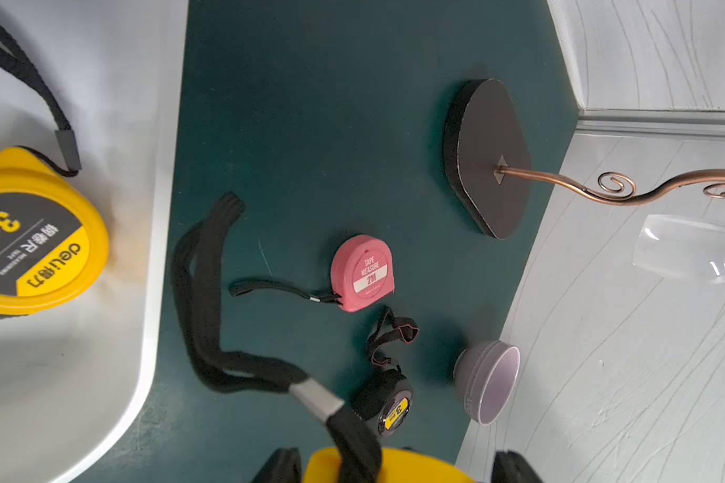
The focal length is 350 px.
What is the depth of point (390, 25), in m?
0.269
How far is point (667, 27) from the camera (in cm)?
43.5
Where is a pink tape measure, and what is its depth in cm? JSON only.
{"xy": [362, 274], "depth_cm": 29.1}
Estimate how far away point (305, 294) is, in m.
0.275
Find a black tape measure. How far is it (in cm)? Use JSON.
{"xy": [388, 404], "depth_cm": 35.3}
